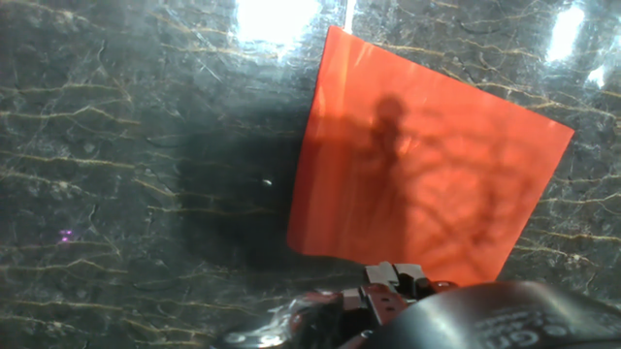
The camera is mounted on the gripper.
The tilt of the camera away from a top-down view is 17°.
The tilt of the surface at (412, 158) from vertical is 90°.
